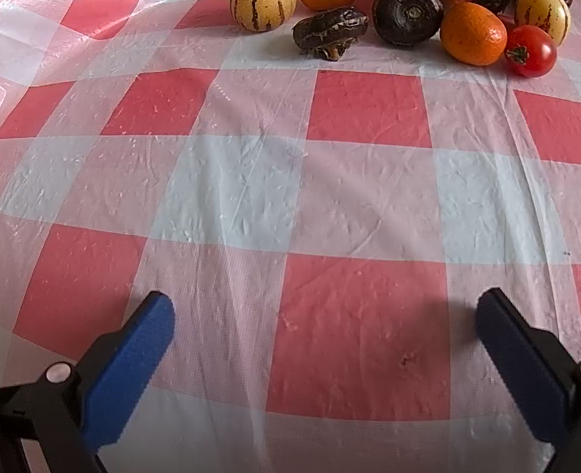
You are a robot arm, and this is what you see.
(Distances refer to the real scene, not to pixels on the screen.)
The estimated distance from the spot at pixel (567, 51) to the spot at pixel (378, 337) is 0.262 meters.
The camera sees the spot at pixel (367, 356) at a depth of 0.109 meters.
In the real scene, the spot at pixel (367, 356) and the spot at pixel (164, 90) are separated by 0.172 meters, point to point.
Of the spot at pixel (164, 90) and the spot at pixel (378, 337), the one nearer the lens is the spot at pixel (378, 337).
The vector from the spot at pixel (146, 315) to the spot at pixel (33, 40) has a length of 0.251 meters.
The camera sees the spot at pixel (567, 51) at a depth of 0.190 meters.
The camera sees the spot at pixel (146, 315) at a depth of 0.099 meters.
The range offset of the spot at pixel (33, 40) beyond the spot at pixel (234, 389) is 0.090 meters.
